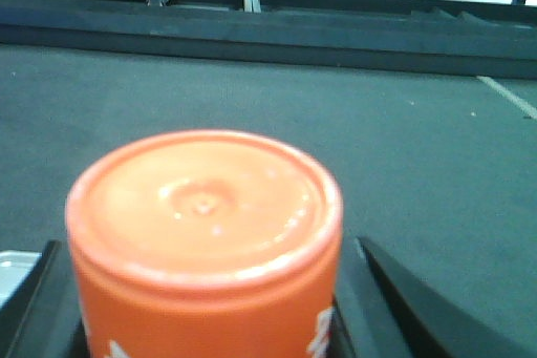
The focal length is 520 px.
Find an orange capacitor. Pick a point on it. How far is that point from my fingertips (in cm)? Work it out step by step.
Where the fingertips would meet: at (202, 260), depth ≈ 12.0 cm
Orange capacitor: at (203, 245), depth ≈ 7.3 cm
Forward = object depth − fingertip depth = 7.3 − 12.0 = -4.7 cm
Right of the fingertips ≈ 0.0 cm
Down from the fingertips ≈ -1.4 cm
Total distance = √(forward² + right² + down²) = √((-4.7)² + 0.0² + (-1.4)²) = 4.9 cm
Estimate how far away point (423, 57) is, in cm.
103.1
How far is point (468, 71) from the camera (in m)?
1.04
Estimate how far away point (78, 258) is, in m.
0.08
